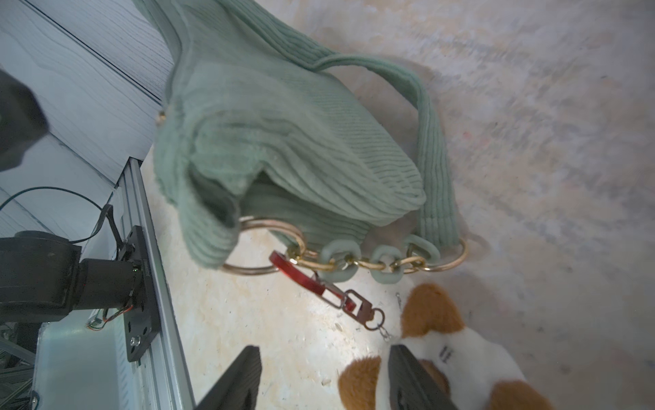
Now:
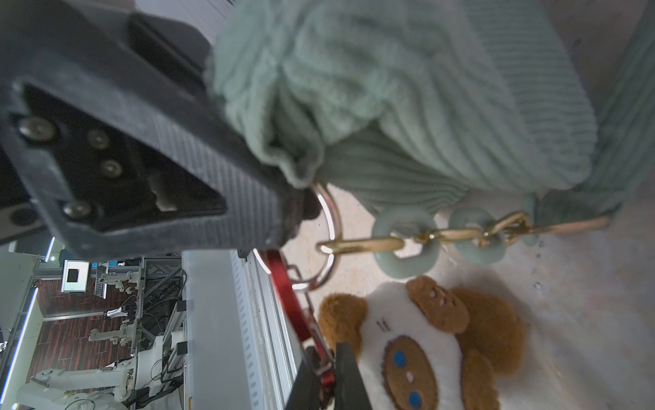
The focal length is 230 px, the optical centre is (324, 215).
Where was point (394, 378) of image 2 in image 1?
out of view
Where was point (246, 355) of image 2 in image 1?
out of view
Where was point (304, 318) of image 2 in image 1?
moved
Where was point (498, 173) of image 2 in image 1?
moved
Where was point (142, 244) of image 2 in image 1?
moved
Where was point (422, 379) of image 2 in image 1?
out of view
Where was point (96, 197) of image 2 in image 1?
moved
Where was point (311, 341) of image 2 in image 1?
moved
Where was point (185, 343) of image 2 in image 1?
out of view
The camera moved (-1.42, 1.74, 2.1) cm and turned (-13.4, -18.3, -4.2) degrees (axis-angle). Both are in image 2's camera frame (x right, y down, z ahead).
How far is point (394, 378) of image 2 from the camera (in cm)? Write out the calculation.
Match in image 1: out of view, so can't triangulate
Depth by eye ≈ 9.4 cm
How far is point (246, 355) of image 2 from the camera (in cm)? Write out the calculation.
Match in image 1: out of view, so can't triangulate
Depth by eye ≈ 34.7 cm
